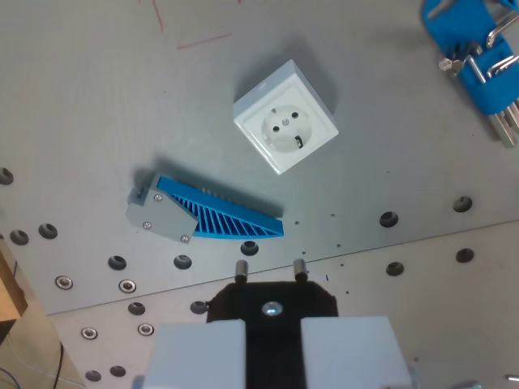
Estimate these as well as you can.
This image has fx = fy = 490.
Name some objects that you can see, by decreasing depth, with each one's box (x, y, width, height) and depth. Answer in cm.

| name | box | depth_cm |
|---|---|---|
| white power socket | [234, 60, 104, 114] | 39.4 |
| blue hex key set | [422, 0, 97, 147] | 38.7 |

